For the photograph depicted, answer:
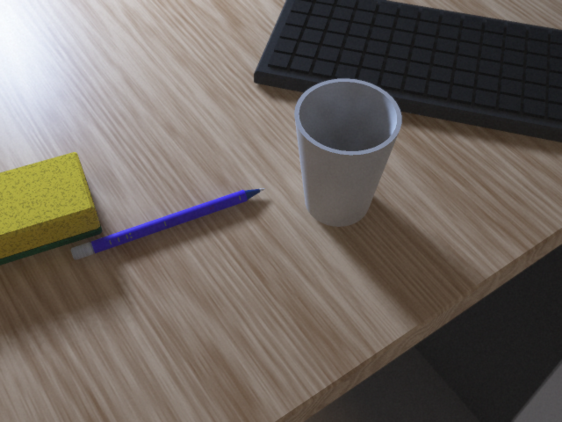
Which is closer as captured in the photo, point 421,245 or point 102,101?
point 421,245

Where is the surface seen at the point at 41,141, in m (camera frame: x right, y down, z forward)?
(-0.187, -0.054, 0.519)

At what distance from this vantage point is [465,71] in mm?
552

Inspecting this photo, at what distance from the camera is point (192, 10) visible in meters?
0.622

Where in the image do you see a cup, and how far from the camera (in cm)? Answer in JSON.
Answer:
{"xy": [345, 128], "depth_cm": 46.4}

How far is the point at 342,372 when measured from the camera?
1.334 feet

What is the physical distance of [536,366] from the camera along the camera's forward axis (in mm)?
1017

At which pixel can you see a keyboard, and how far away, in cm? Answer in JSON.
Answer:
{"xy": [424, 61], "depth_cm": 55.7}

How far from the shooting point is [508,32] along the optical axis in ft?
1.904

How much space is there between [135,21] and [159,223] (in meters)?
0.241

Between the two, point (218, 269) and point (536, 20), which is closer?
point (218, 269)

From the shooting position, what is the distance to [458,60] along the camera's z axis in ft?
1.830

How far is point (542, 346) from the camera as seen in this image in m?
0.983

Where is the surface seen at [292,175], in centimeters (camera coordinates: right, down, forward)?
(0.9, -2.7, 50.1)

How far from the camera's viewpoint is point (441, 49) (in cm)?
56.6

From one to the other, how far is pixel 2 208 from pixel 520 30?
1.472 feet

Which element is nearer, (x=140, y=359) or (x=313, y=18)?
(x=140, y=359)

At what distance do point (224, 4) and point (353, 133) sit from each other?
239 millimetres

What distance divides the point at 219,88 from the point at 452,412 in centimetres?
94.1
